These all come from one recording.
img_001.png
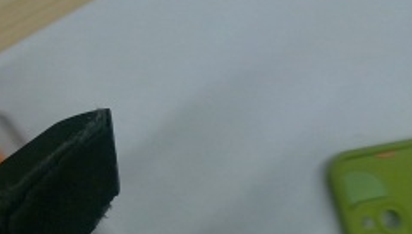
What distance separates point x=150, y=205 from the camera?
242mm
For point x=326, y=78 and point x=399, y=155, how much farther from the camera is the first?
48mm
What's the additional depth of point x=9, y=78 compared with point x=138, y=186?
53mm
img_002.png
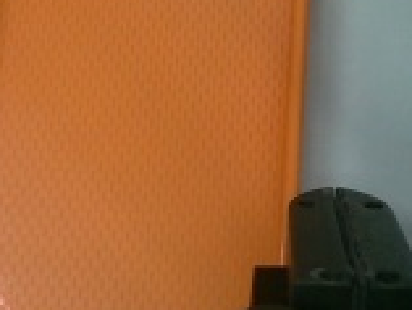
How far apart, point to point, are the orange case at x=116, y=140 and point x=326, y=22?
53mm
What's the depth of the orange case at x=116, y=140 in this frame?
125mm
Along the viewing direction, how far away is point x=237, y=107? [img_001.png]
270mm
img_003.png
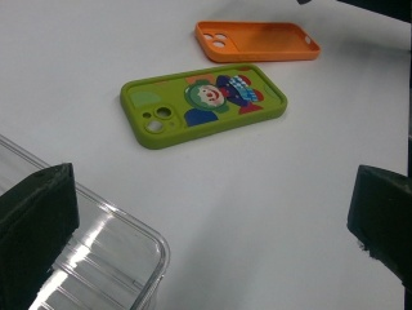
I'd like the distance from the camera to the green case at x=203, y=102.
256mm
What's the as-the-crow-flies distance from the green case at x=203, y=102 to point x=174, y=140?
52mm
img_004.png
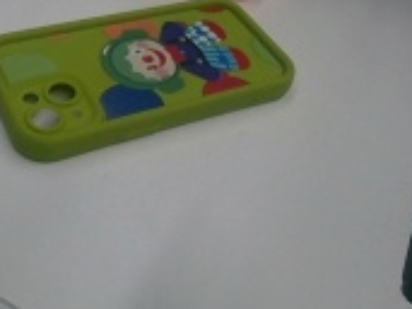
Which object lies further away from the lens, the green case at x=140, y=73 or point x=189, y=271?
The green case at x=140, y=73
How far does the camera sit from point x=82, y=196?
213mm
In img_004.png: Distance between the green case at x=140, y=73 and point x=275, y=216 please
92mm
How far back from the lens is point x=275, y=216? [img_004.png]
234mm
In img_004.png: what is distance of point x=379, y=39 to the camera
346mm
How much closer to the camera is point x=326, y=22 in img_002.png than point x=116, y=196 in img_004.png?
91mm
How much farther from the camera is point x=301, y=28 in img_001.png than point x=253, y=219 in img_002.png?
186mm
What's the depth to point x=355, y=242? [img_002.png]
79mm
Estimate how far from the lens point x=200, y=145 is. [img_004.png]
249mm
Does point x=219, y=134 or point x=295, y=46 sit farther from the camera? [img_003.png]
Point x=295, y=46
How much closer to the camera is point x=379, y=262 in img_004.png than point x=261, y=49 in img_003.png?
115mm
